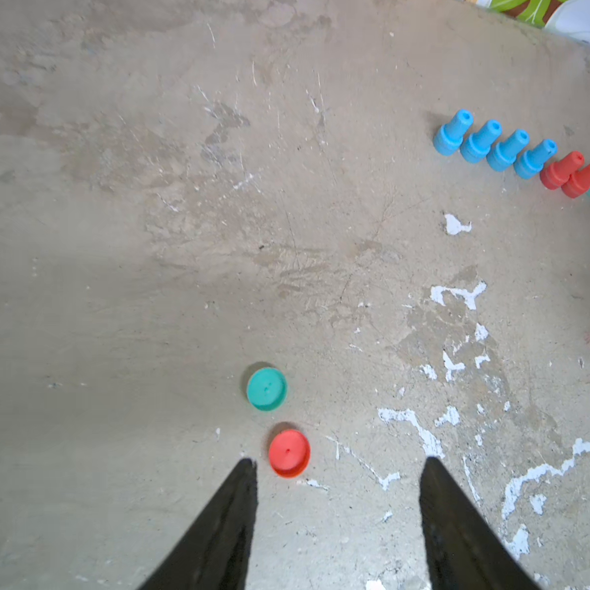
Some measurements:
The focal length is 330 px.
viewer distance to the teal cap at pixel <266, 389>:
0.223 metres
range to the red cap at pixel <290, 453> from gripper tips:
0.135 metres
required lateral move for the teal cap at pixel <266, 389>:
left
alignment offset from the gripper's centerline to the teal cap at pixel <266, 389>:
left by 0.051 metres, down by 0.069 metres
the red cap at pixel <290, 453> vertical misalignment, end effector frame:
down by 0.098 metres
